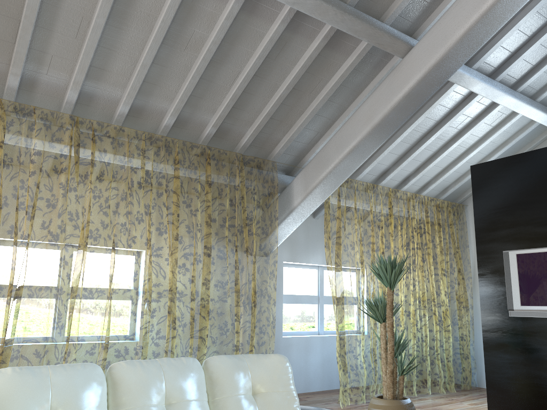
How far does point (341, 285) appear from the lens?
22.2m

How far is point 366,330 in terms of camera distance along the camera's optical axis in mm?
11594

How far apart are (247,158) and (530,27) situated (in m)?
6.87

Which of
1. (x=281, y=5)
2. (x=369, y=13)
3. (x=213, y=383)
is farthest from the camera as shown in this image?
(x=369, y=13)

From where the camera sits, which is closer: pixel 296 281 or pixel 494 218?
pixel 494 218

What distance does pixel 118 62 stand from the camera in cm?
378

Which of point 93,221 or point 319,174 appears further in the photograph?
point 93,221

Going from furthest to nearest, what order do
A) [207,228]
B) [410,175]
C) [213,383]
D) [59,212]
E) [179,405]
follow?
[207,228] → [59,212] → [410,175] → [213,383] → [179,405]

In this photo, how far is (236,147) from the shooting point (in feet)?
16.2

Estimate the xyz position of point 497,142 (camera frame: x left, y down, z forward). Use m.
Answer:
(-2.90, -0.81, 6.13)

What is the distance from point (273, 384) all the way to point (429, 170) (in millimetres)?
4572

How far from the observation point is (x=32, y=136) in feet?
28.8

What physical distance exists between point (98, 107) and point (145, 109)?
0.40 m

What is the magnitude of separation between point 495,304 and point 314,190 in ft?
7.06

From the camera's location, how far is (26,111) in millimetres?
9184

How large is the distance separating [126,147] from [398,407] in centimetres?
689

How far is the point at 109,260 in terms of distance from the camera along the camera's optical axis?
30.7 ft

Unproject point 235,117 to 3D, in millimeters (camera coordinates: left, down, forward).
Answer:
(365, -852, 4595)

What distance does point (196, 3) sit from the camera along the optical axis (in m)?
3.53

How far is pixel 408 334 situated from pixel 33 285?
28.6ft

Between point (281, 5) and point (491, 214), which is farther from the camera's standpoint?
point (491, 214)

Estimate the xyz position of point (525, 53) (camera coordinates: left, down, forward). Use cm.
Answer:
(-254, -153, 478)

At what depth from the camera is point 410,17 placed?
4.13m
